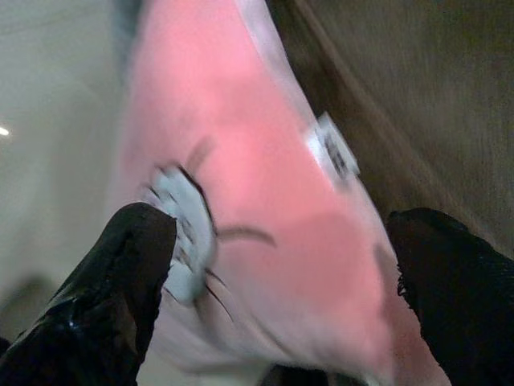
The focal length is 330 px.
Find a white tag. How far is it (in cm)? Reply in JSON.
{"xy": [173, 193], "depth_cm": 16.3}
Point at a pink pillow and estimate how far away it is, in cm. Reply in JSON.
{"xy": [302, 277], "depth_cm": 12.7}
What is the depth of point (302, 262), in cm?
12.5
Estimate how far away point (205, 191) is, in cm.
15.0
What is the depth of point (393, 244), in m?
0.107
